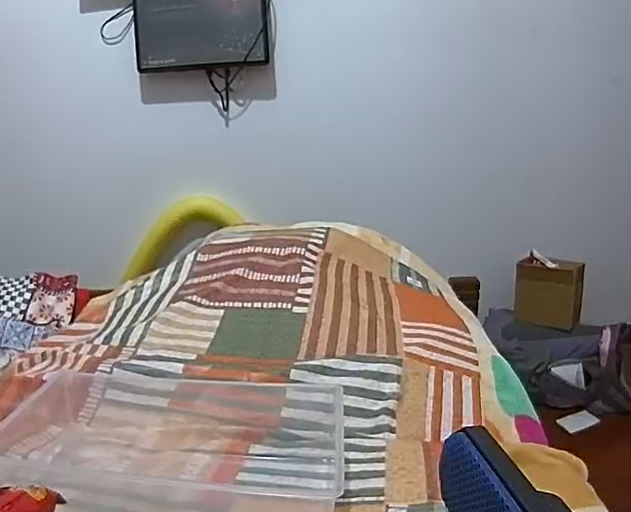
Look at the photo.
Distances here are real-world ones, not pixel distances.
Measured point to point, the spot at (575, 37) and the spot at (373, 390) are 5.2 feet apart.
Of the two, the spot at (584, 149) and the spot at (119, 354), the farther is the spot at (584, 149).
As the crow flies, the spot at (479, 98) to the spot at (584, 149) is 1.4 feet.
